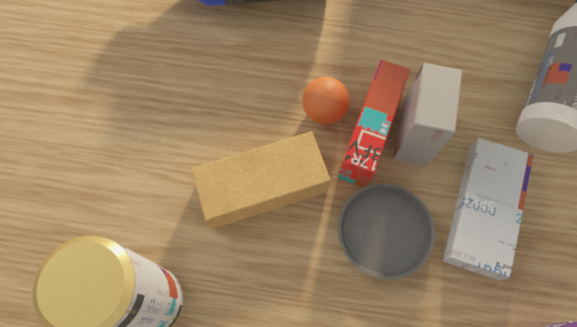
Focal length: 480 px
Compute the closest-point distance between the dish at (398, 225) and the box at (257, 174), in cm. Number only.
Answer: 1.8
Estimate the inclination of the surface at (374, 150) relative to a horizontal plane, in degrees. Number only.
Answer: 0
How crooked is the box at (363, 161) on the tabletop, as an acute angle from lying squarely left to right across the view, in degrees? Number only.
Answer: 69
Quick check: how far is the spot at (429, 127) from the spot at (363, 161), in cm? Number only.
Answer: 5.6
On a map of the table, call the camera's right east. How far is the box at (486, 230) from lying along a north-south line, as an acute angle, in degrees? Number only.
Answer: 19
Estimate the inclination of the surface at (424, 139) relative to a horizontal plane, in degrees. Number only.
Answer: 90
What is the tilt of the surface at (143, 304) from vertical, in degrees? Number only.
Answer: 0
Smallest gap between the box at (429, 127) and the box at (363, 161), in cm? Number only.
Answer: 0.6
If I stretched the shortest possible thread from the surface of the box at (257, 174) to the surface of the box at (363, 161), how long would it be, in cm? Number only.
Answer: 1.2
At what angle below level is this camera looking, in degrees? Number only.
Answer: 71
